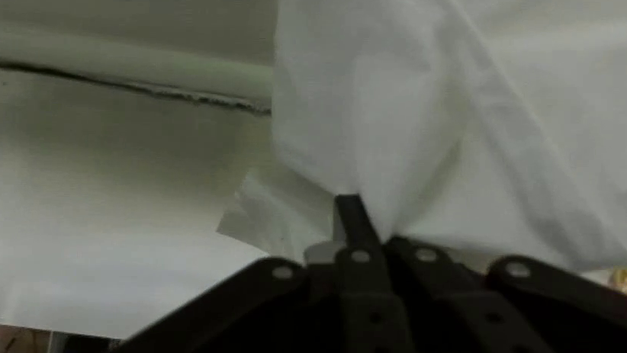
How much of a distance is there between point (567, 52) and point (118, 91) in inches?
5.92

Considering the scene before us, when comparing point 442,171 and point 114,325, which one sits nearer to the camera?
point 442,171

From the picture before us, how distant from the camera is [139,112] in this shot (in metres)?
0.22

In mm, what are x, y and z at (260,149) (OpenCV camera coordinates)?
(-23, -12, 240)

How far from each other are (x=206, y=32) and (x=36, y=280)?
32.8 centimetres

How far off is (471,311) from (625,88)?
79mm

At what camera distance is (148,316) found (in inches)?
19.41

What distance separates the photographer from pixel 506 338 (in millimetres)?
96

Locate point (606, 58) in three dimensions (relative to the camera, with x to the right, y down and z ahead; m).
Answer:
(0.072, -0.029, 0.145)

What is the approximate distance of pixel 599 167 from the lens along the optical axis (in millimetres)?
146

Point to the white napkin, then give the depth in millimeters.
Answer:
(366, 77), 147 millimeters

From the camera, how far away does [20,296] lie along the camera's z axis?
46.9 centimetres

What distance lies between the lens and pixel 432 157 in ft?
0.48

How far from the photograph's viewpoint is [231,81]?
205 millimetres

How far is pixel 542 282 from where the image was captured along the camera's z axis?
12.1cm

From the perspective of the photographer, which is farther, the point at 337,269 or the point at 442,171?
the point at 442,171

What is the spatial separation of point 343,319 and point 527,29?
0.09m

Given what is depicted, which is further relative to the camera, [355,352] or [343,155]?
[343,155]
